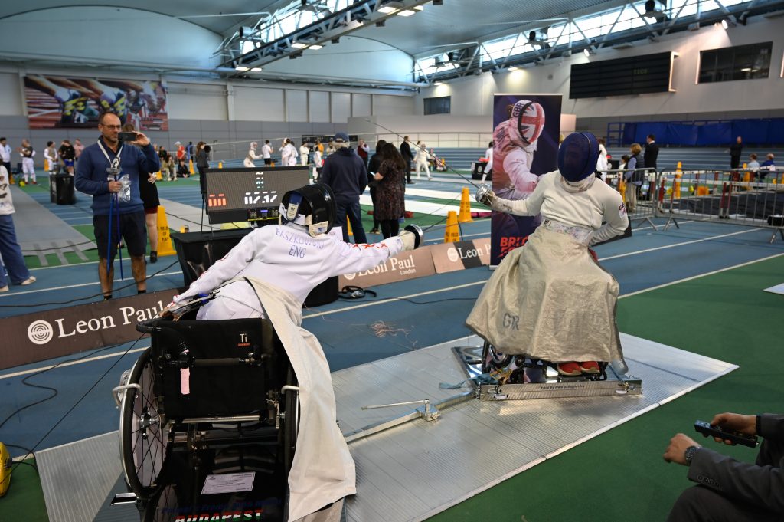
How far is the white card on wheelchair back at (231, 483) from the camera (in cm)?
235.9
